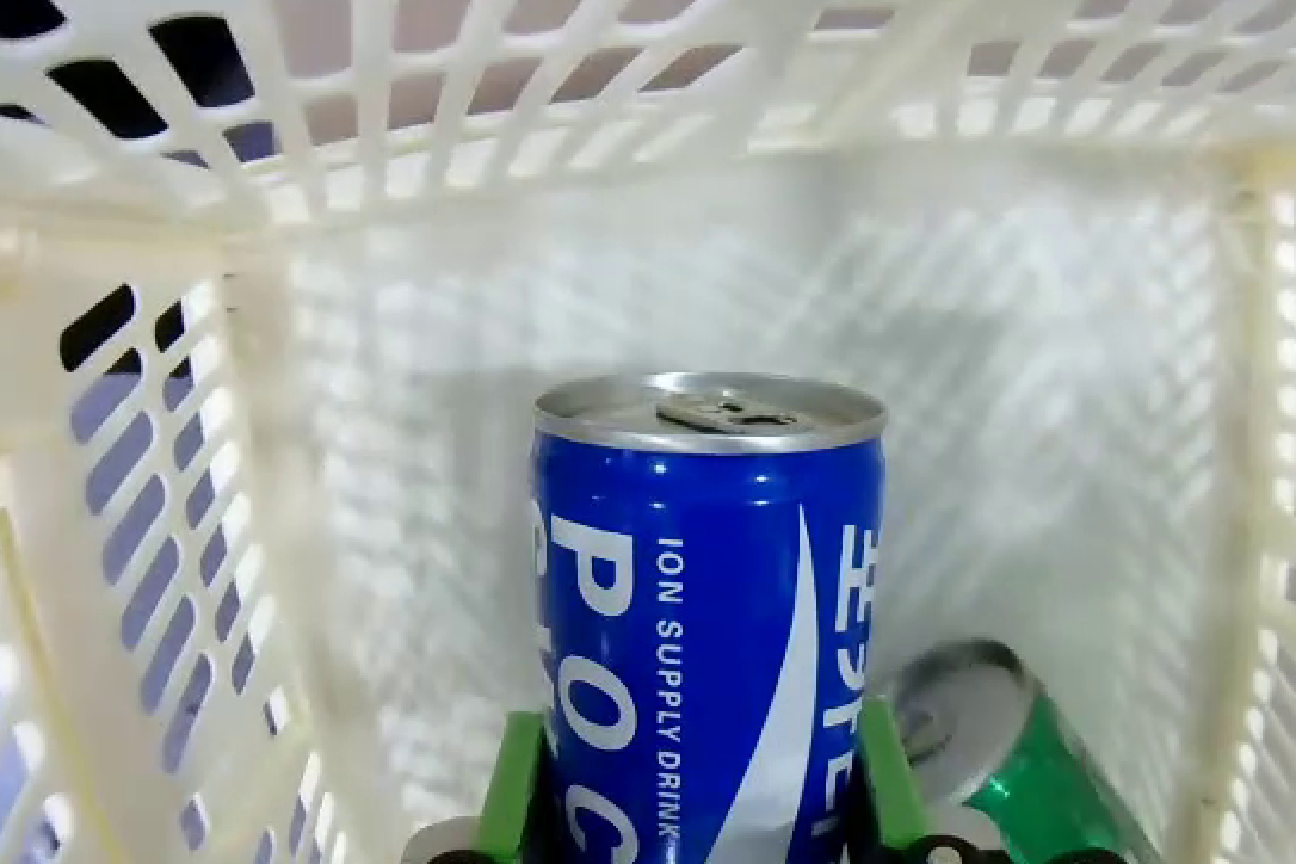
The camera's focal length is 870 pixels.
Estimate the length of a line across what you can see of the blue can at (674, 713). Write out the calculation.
Physical size: about 4.3 cm
Opposite edges: (555, 709), (856, 720)
Apparent size = sqrt((856 - 555)^2 + (720 - 709)^2) = 301 px
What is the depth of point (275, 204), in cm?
14.1
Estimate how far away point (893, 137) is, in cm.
15.9
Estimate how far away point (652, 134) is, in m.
0.139
